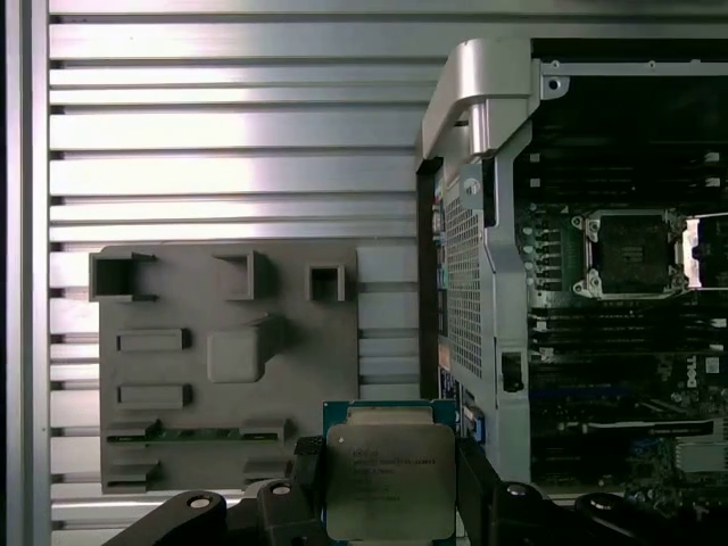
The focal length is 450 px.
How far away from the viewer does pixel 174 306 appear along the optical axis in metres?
0.383

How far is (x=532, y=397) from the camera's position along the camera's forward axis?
362 millimetres

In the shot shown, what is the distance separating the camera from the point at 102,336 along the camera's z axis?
38.1cm

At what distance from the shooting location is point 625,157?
375 millimetres

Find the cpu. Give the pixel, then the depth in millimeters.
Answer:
[390,477], 147 millimeters

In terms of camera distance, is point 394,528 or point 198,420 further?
point 198,420

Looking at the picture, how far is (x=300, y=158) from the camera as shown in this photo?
0.395 m

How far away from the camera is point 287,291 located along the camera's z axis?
1.267ft

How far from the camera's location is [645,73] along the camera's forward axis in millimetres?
228

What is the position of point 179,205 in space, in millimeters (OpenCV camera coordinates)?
(-159, -63, 392)

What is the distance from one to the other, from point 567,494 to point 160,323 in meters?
0.370

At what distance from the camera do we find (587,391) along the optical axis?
363 millimetres

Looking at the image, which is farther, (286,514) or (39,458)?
(39,458)

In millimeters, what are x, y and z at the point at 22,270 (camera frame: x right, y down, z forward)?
(-294, -6, 387)

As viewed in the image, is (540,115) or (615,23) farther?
(615,23)

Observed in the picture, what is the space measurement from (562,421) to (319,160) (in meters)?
0.280

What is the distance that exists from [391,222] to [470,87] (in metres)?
0.177

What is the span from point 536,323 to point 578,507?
26.8cm
